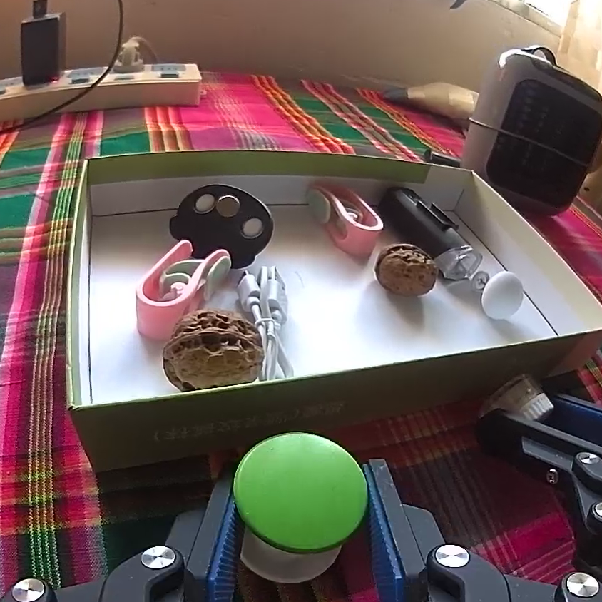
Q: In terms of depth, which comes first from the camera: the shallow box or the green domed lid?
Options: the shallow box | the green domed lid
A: the green domed lid
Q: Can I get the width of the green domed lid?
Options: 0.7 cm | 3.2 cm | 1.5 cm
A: 3.2 cm
